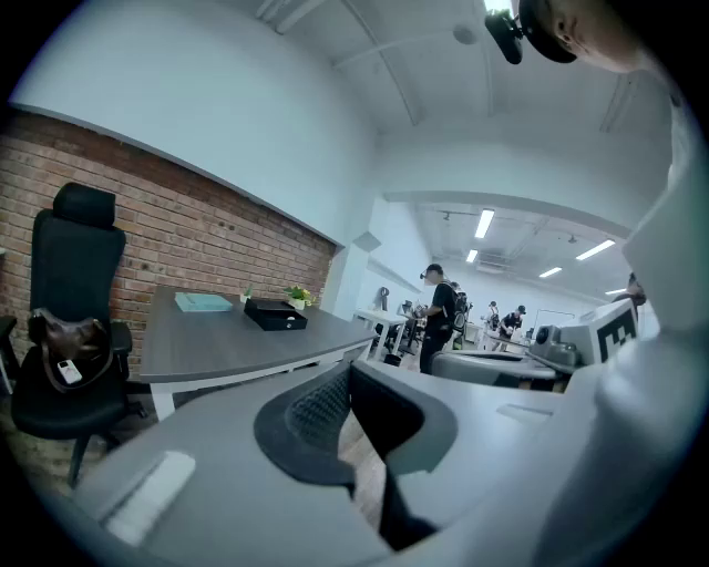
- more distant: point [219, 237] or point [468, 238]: point [468, 238]
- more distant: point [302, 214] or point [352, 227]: point [352, 227]
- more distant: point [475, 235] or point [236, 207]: point [475, 235]
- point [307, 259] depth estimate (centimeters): 155
